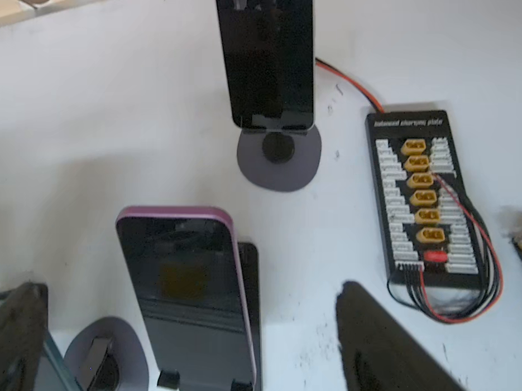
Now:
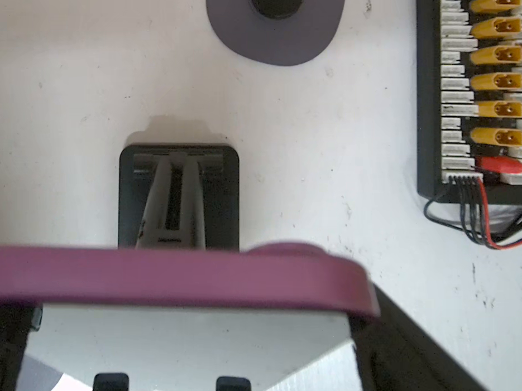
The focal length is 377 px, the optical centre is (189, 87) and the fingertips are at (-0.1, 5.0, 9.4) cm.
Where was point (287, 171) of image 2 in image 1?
[292, 263]
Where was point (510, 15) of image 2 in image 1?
[422, 155]
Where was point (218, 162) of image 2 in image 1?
[244, 252]
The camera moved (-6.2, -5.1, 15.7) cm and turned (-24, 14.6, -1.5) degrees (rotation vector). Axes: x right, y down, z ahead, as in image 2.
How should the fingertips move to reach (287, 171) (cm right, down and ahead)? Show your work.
In image 1: (292, 263)
Lens distortion: small
Without the rotation = (292, 263) rotated by (24, -14.6, 1.5) degrees = (185, 92)
Parallax in x = 185 - 287 = -102 px
Pixels from centre = 185 - 189 = -4 px
Depth = (focal length × move right - pixels from centre × move ahead) / parallax = (377 × (-6.2) - (-4) × 15.7) / (-102) = (-2337.4 - (-62.8)) / (-102) = -2274.6 / (-102) = 22.3 cm
Right of the camera ≈ 5.8 cm
Down from the camera ≈ 4.7 cm
From the fingertips = (right, down, depth) - fingertips = (5.8, 4.7, 22.3) - (-0.1, 5.0, 9.4) = (5.9, -0.3, 12.9) cm
Between the fingers? no
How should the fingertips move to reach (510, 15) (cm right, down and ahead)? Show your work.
In image 1: (422, 155)
Lens distortion: small
Without the rotation = (422, 155) rotated by (24, -14.6, 1.5) degrees = (306, -1)
Parallax in x = 306 - 510 = -204 px
Pixels from centre = 306 - 189 = 117 px
Depth = (focal length × move right - pixels from centre × move ahead) / parallax = (377 × (-6.2) - 117 × 15.7) / (-204) = (-2337.4 - 1836.9) / (-204) = -4174.3 / (-204) = 20.5 cm
Right of the camera ≈ 17.5 cm
Down from the camera ≈ -3.7 cm
From the fingertips = (right, down, depth) - fingertips = (17.5, -3.7, 20.5) - (-0.1, 5.0, 9.4) = (17.6, -8.7, 11.1) cm
Between the fingers? no
